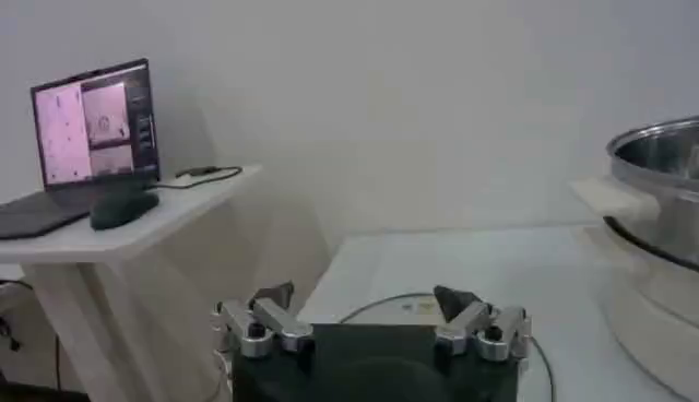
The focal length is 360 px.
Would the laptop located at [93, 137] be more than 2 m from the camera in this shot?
No.
